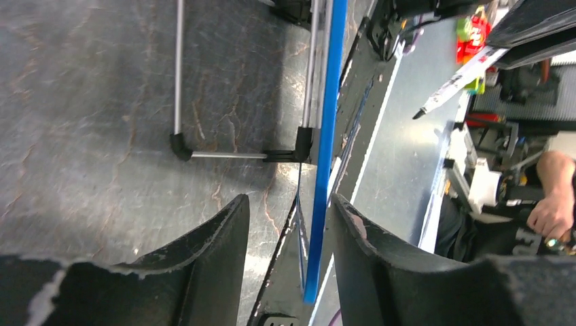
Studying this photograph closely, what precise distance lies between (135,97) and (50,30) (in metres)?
0.061

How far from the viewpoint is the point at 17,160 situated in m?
0.178

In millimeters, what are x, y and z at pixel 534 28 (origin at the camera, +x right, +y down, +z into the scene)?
(123, -69, 147)

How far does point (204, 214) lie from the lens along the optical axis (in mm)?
278

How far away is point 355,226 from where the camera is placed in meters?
0.099

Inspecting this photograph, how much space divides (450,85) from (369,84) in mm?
305

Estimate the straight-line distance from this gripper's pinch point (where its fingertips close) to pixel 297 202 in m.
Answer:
0.224

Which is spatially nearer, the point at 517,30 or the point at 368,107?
the point at 517,30

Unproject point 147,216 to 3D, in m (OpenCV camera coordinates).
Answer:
(-0.119, 0.043, 0.240)

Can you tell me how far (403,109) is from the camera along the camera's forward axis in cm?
56.1

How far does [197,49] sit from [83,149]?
11.9cm

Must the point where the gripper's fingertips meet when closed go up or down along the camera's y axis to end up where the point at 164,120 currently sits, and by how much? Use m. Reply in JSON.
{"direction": "up", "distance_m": 0.054}

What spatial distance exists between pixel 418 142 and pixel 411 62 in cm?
17.3

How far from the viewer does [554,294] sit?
1.27 inches

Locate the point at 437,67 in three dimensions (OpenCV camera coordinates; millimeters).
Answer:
(330, -220, 665)

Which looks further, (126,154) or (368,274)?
(126,154)

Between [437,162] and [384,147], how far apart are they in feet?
0.992

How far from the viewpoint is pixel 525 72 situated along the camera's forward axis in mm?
3235

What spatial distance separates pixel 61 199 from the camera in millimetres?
197

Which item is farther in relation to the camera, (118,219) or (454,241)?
(454,241)

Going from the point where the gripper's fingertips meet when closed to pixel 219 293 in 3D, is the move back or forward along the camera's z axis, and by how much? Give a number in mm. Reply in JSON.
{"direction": "back", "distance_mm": 56}

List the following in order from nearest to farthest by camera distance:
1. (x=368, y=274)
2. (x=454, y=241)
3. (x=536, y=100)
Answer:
(x=368, y=274) → (x=454, y=241) → (x=536, y=100)

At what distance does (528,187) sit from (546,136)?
336.9 cm

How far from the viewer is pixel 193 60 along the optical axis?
0.820ft

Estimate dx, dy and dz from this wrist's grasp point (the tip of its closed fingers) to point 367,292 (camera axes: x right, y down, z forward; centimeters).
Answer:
(1.9, 1.1, -8.3)

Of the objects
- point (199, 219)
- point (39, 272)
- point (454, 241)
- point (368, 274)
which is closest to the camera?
point (39, 272)

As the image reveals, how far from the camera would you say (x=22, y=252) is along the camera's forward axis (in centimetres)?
18.6
